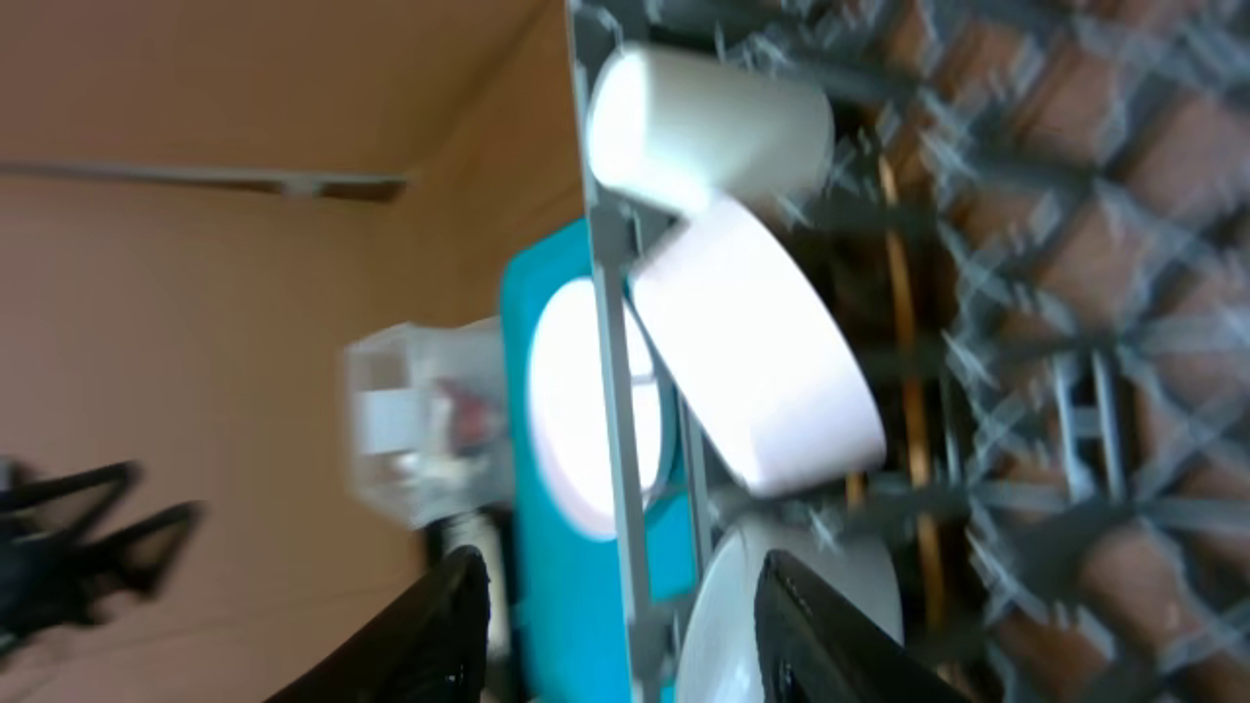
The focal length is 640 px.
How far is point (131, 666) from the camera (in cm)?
87.9
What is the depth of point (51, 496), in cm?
41.3
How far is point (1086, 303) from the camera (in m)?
0.210
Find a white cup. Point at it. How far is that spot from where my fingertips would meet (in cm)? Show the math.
Where the fingertips would meet: pixel (617, 581), depth ≈ 9.5 cm
White cup: pixel (706, 127), depth ≈ 24.6 cm
Ahead = object depth - fingertip depth = 24.6 - 9.5 = 15.1 cm
Right of the fingertips ≈ 3.4 cm
Down from the fingertips ≈ -12.1 cm
Straight-line distance = sqrt(ahead^2 + right^2 + down^2) = sqrt(15.1^2 + 3.4^2 + (-12.1)^2) = 19.6 cm
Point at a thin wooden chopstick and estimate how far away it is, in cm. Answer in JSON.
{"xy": [909, 391], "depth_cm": 25.0}
